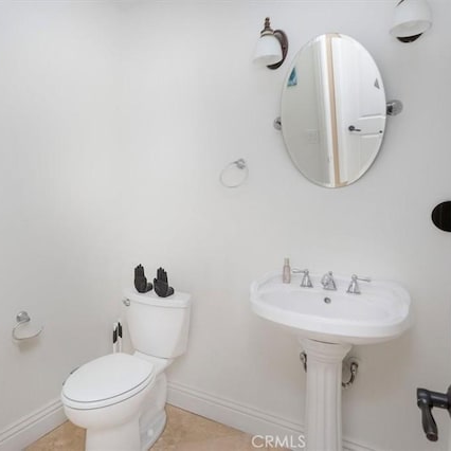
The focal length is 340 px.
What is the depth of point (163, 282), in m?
1.886
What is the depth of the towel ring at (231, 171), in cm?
182.7
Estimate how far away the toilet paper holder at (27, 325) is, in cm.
171.6
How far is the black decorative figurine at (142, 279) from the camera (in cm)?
193.1
